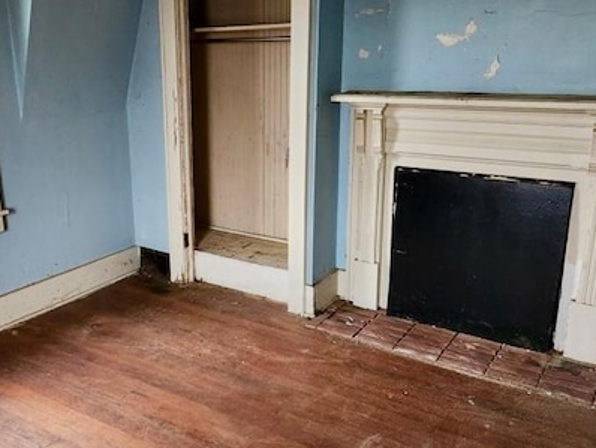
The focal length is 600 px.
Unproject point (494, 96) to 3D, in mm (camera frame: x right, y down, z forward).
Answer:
(976, -639, 3111)

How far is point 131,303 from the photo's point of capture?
3779 millimetres

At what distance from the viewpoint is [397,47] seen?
10.9 feet

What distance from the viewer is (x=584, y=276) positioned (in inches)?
123

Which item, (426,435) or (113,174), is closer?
(426,435)

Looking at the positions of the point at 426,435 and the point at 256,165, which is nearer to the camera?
the point at 426,435

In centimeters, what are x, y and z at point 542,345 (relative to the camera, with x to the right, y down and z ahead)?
(126, 63, 329)

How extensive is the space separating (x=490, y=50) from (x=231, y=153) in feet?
6.52

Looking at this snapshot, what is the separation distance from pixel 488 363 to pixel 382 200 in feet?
3.44

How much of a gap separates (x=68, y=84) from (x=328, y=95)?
157 cm

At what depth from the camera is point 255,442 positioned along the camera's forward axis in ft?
8.20

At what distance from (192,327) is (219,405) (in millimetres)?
814

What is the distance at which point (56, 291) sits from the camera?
3.67 metres

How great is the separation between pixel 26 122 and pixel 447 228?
2462 millimetres

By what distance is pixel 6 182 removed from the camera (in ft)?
10.7

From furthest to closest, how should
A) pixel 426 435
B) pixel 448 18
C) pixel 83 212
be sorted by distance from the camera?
pixel 83 212
pixel 448 18
pixel 426 435

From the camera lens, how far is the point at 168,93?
378cm

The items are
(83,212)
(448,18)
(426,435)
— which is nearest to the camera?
(426,435)

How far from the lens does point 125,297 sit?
12.7 feet

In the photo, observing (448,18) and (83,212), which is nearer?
(448,18)

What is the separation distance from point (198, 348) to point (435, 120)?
1.78 meters

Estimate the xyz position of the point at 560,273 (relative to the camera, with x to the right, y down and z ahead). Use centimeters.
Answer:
(132, 25, 320)

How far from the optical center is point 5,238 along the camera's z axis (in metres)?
3.30
